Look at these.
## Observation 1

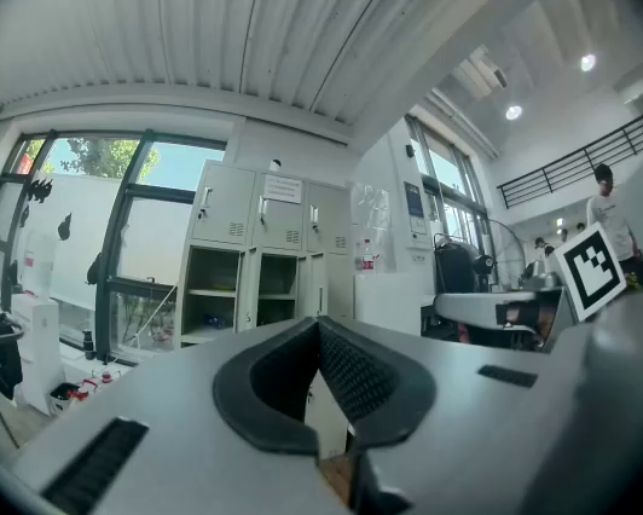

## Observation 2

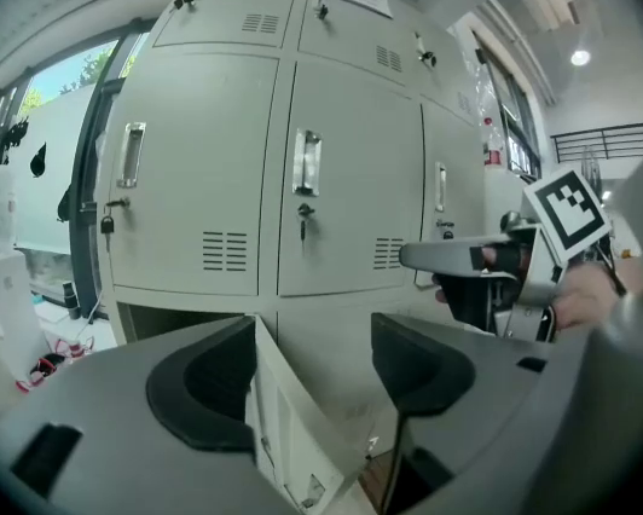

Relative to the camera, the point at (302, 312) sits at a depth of 0.31 meters.
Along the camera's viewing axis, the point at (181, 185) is 0.21 meters out.
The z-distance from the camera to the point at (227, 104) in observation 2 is 0.20 meters.
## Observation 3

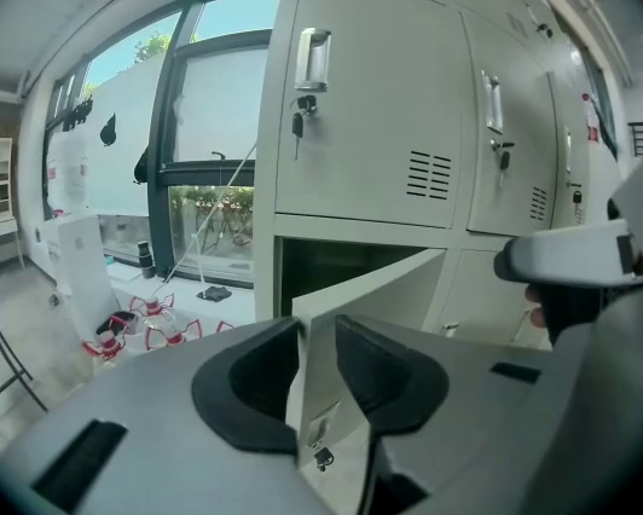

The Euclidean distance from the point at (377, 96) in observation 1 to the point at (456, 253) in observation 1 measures 2.02 meters.
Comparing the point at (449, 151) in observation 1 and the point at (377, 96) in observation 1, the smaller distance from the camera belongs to the point at (377, 96) in observation 1.
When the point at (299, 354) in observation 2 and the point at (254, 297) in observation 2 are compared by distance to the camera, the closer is the point at (254, 297) in observation 2.
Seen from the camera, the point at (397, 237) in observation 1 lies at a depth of 1.88 meters.
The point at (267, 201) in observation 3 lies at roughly 0.22 meters from the camera.
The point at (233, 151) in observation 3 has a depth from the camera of 0.83 meters.
